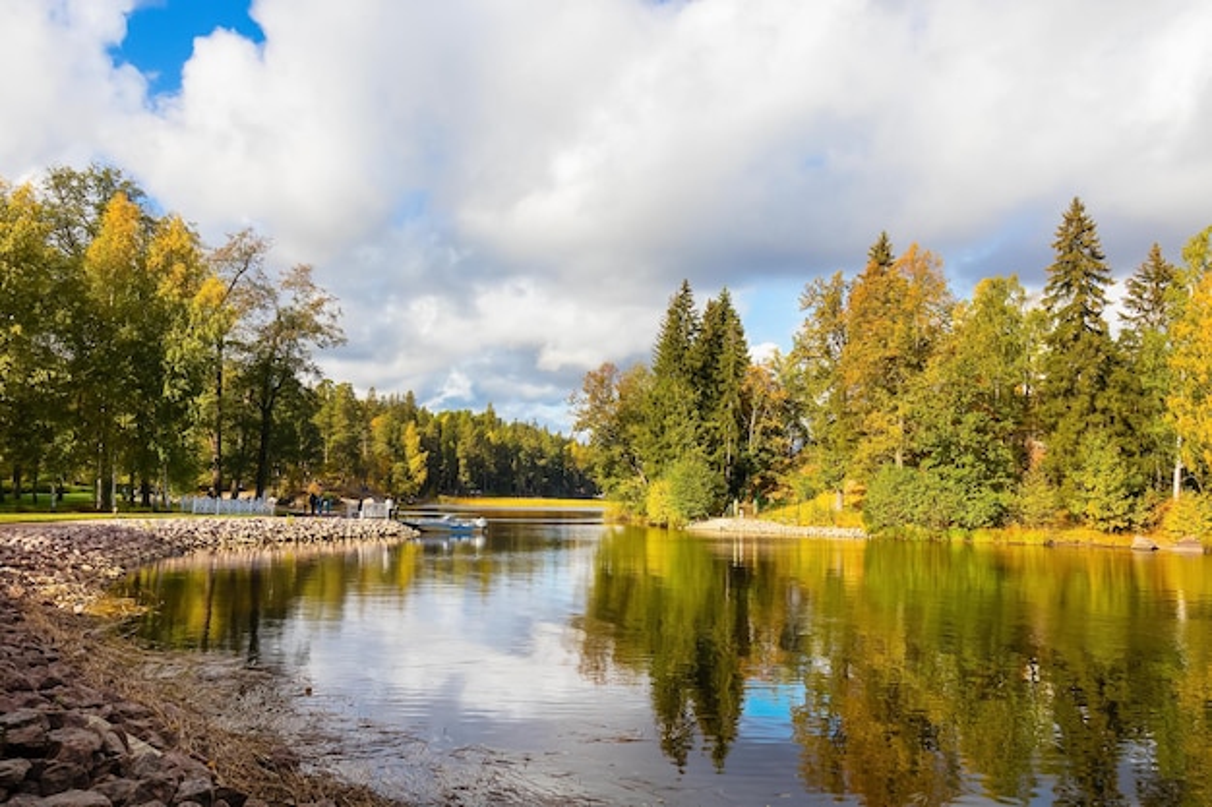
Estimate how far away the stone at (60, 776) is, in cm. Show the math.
Opposite edges: (37, 783), (88, 773)
Actual span ≈ 36.3 cm
Span in pixels = sqrt((88 - 37)^2 + (783 - 773)^2) = 52 px
Focal length ≈ 830 px
Distance = focal length * actual span / span in pixels = 830 * 36.3 / 52 = 579.4 cm
